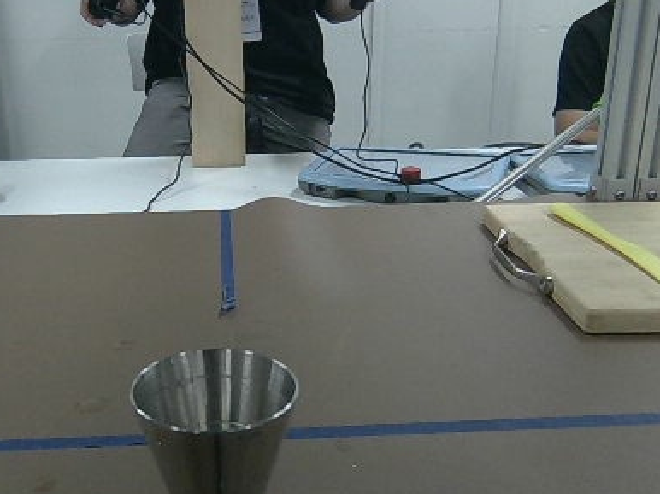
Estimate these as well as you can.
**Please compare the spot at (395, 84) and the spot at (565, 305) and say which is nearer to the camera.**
The spot at (565, 305).

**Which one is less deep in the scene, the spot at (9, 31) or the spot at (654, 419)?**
The spot at (654, 419).

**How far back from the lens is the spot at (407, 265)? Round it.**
64 cm.

